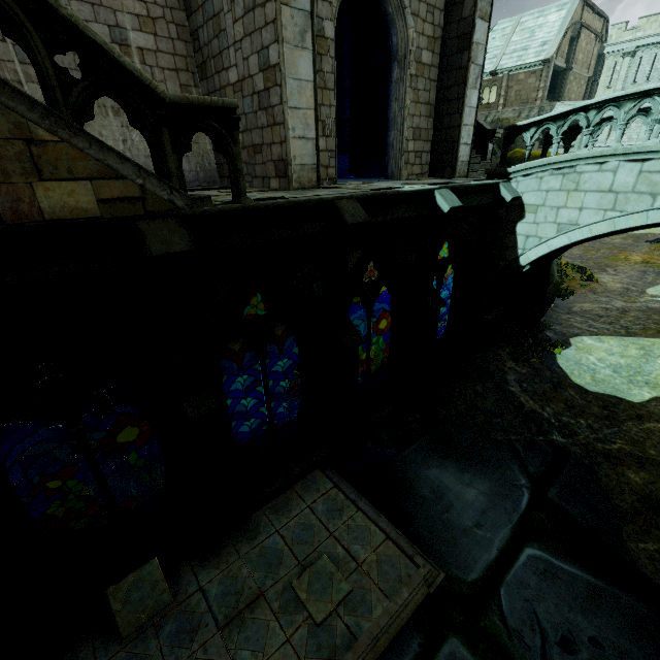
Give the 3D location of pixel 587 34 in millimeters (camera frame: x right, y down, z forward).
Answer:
(30189, -34665, 38719)

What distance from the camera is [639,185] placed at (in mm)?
7898

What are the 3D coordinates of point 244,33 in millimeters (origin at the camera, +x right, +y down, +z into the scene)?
(-1766, -6156, 6852)

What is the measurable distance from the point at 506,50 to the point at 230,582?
5481 centimetres

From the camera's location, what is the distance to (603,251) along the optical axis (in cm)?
2520

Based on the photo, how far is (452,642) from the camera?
17.6ft

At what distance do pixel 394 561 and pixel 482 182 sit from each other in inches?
367

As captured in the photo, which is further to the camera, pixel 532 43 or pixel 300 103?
pixel 532 43

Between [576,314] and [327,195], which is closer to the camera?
[327,195]

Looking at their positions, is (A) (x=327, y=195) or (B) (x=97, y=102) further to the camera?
(B) (x=97, y=102)

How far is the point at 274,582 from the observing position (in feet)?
19.6

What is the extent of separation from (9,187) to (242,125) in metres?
5.91

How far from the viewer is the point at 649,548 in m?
6.55

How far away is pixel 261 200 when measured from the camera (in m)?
5.36

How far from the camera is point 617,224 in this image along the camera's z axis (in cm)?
840

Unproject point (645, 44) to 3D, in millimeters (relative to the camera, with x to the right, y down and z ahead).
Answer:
(30207, -27339, 31641)

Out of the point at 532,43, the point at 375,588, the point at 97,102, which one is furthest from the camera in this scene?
the point at 532,43

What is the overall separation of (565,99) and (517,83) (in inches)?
281

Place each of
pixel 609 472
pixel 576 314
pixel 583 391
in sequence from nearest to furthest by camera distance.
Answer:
pixel 609 472 < pixel 583 391 < pixel 576 314

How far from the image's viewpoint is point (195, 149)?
913cm

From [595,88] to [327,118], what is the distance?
5678 centimetres

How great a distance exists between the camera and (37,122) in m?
3.28

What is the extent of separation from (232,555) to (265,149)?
8580 mm
